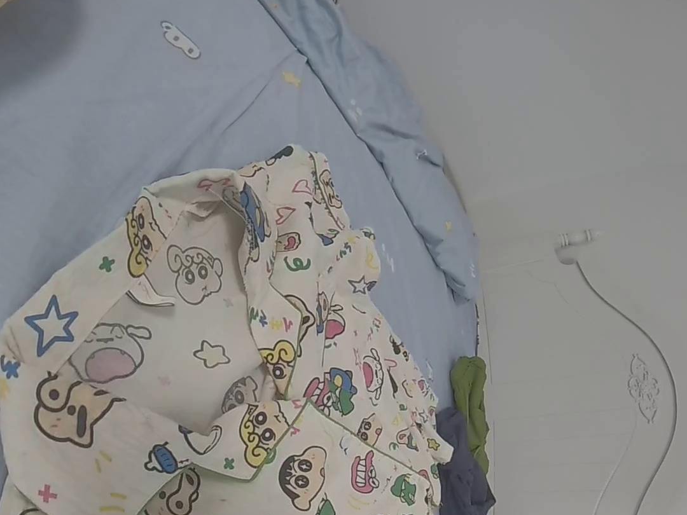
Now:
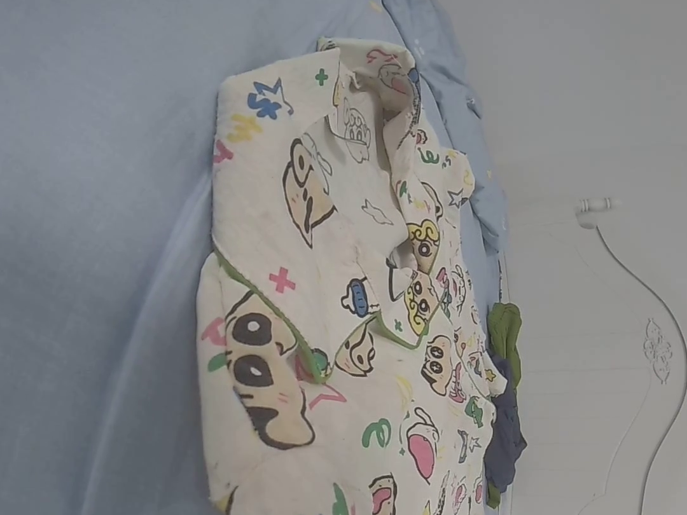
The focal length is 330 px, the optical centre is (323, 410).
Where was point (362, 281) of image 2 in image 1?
[164, 445]
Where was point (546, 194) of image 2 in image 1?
[526, 231]
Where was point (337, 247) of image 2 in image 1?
[126, 429]
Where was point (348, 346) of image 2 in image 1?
[164, 496]
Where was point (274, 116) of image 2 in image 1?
[21, 367]
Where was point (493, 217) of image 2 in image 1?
[458, 266]
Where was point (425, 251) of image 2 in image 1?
[278, 374]
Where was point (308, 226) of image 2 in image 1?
[85, 429]
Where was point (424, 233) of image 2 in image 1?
[277, 356]
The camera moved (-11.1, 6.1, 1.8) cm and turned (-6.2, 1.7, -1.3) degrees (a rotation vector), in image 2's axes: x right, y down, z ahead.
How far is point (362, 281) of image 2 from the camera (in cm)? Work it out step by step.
Match in image 1: (164, 445)
Lens distortion: too large to triangulate
Depth ≈ 15.0 cm
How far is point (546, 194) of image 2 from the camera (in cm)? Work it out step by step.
Match in image 1: (526, 231)
Lens distortion: too large to triangulate
Depth ≈ 117.2 cm
